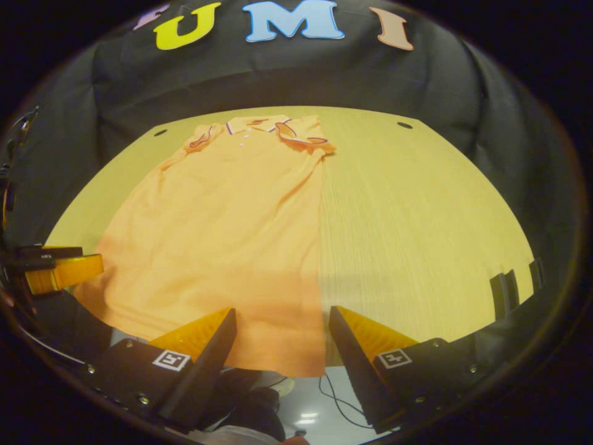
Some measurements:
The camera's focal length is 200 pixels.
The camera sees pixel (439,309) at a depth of 15 centimetres.
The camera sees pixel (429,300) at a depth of 16 centimetres.
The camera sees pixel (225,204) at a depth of 25 centimetres.
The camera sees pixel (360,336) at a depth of 10 centimetres.
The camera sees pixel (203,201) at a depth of 25 centimetres.
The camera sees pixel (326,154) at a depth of 34 centimetres.
